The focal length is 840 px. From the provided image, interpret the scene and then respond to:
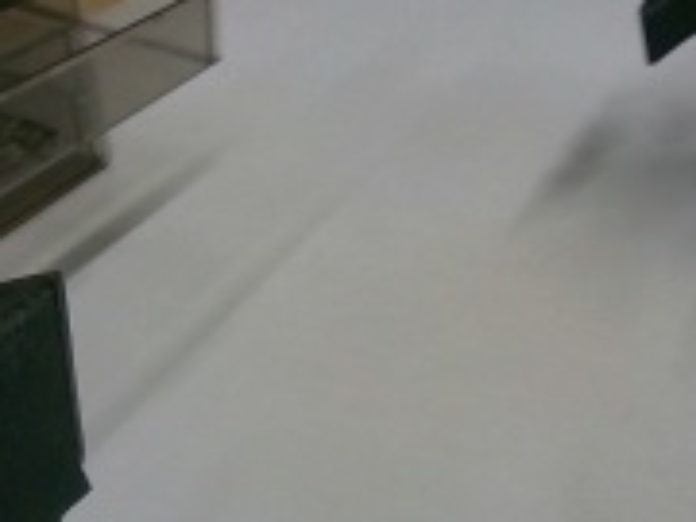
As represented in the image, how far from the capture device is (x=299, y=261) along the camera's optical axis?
1.125ft

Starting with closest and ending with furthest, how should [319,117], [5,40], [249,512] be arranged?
1. [249,512]
2. [5,40]
3. [319,117]

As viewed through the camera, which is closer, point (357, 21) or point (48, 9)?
point (48, 9)

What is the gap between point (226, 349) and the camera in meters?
0.302

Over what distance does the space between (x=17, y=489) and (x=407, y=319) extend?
240 mm

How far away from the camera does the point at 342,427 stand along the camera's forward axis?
0.272 meters

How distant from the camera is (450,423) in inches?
10.69

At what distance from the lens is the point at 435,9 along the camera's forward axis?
0.570 meters

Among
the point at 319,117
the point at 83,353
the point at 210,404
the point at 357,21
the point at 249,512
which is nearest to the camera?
the point at 249,512

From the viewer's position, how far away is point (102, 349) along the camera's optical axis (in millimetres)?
303

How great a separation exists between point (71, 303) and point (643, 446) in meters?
0.213

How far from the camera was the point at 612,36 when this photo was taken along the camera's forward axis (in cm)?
53.4

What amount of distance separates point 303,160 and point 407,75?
11.1 centimetres

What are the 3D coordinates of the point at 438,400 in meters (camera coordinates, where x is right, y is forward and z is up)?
(0.031, 0.280, -0.047)

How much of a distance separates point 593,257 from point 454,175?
0.271ft

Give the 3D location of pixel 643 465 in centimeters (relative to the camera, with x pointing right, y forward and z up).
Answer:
(9.3, 25.6, -6.4)

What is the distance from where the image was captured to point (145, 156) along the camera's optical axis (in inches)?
16.24

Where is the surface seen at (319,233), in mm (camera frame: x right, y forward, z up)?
(-12, 360, 11)

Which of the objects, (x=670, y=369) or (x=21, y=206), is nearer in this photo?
(x=670, y=369)

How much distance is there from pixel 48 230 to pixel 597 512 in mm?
249

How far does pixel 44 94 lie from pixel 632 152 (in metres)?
0.279

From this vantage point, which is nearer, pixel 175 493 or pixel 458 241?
pixel 175 493

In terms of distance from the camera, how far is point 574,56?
50.7cm
